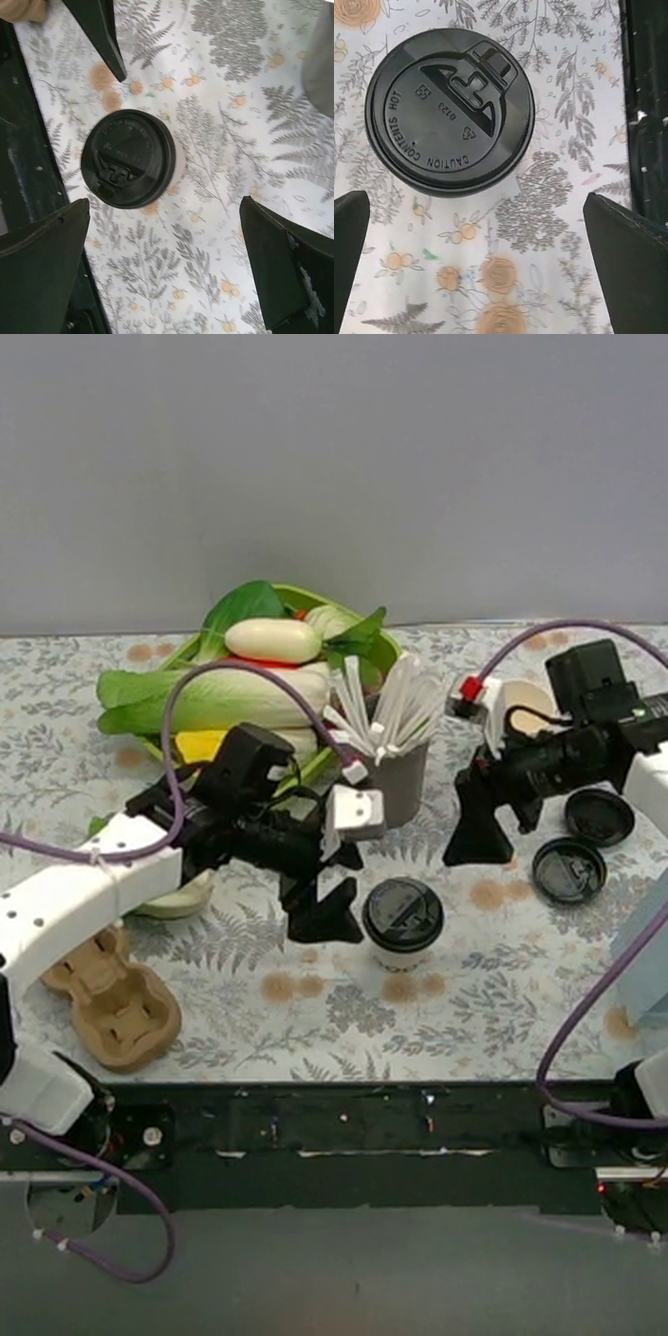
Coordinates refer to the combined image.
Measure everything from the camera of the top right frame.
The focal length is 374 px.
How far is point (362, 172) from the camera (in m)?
0.292
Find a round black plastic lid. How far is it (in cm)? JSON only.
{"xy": [450, 125], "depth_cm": 18.4}
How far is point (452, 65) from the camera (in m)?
0.188
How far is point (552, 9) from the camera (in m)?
0.331
